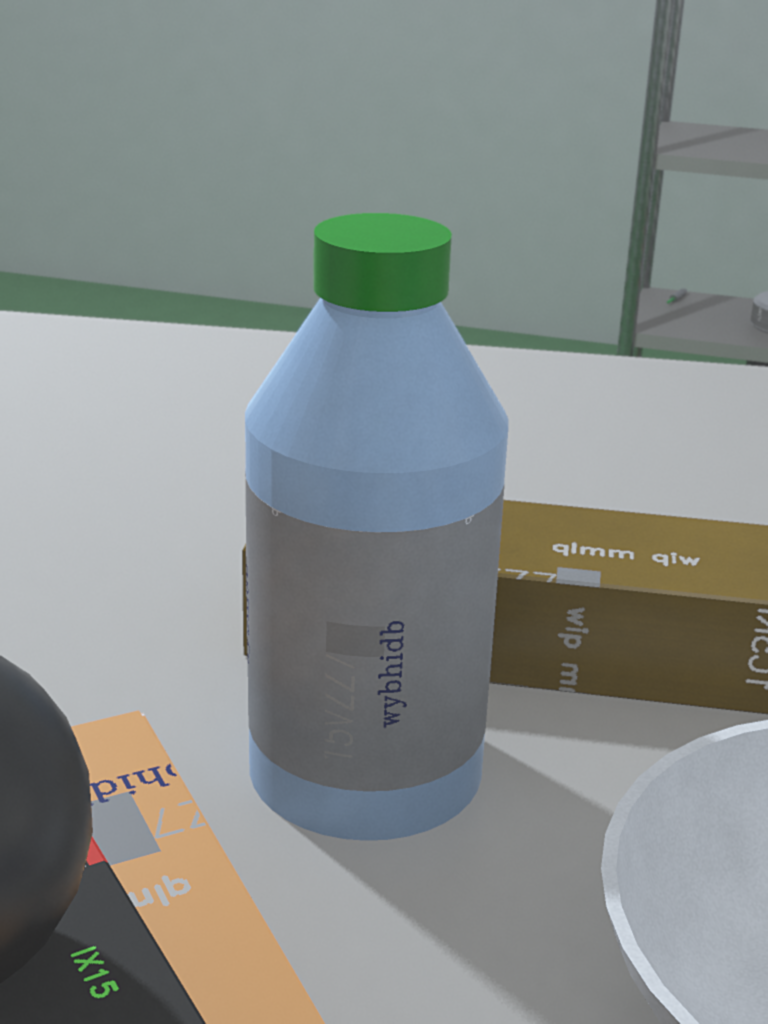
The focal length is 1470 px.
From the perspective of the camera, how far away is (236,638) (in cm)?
43.7

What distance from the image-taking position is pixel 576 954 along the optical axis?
326 millimetres

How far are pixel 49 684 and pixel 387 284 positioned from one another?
170 mm

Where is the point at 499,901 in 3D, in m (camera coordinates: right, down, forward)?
(0.027, 0.090, 0.340)

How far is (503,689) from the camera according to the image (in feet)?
1.370

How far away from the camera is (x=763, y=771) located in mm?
343

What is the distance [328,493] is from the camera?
316mm

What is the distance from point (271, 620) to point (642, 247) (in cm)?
148.5

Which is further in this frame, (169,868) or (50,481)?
(50,481)

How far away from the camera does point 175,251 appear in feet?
10.615

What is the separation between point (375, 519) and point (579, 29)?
2690 millimetres

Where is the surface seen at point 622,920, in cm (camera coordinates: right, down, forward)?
(4.6, 7.9, 28.4)

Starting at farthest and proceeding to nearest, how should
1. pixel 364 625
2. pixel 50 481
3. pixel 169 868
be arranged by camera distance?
pixel 50 481 → pixel 364 625 → pixel 169 868

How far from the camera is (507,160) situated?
2.960m

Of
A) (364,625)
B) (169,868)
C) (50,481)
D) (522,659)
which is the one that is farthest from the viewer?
(50,481)

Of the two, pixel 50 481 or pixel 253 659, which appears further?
pixel 50 481

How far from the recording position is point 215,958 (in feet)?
0.916

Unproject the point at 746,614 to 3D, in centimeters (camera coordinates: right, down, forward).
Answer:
(9.8, 2.8, 39.7)

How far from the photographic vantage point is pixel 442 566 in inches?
12.88

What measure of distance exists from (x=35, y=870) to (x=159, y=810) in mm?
115

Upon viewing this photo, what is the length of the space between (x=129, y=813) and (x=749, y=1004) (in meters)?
0.137

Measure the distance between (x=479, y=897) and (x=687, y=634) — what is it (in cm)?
10.3

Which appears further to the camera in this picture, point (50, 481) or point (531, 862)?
point (50, 481)
